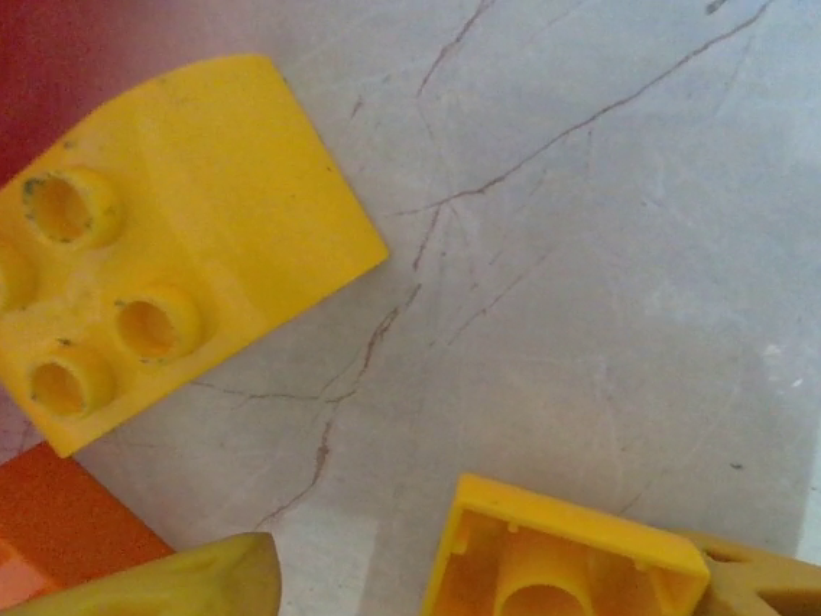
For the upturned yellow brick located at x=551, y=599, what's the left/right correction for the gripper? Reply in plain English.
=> For the upturned yellow brick located at x=551, y=599: 1.3 cm to the right.
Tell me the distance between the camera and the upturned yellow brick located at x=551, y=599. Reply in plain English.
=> Close to 7.8 cm.
